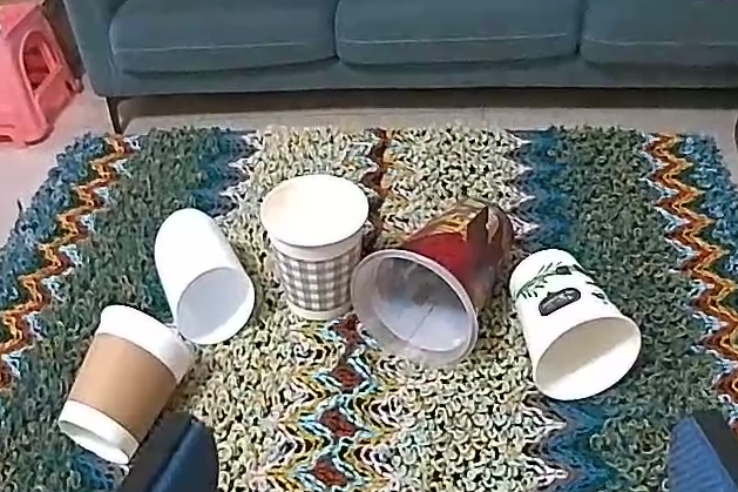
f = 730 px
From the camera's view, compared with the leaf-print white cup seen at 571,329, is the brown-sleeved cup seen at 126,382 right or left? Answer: left
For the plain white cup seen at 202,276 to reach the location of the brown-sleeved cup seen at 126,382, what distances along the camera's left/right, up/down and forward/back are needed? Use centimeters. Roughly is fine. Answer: left by 3 centimeters; down by 6 centimeters; back by 6 centimeters
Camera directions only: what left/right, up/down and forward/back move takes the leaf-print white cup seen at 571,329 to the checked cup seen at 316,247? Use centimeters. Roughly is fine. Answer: left by 16 centimeters; up by 5 centimeters; forward by 3 centimeters
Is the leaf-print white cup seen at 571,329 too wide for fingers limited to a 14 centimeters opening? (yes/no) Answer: no
